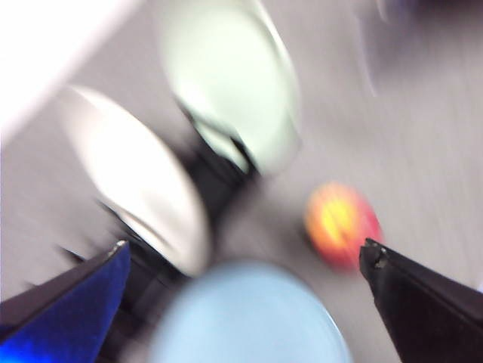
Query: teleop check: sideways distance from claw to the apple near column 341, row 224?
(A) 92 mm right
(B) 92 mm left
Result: (A)
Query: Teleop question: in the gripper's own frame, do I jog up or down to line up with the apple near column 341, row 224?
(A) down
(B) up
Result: (A)
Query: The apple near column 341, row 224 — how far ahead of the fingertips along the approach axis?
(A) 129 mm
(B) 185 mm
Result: (B)
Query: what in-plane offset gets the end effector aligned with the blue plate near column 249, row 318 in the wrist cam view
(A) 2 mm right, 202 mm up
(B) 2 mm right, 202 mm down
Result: (B)
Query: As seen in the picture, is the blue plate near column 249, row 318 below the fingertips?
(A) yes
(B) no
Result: (A)
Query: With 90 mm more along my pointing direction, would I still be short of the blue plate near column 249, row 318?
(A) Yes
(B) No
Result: (A)
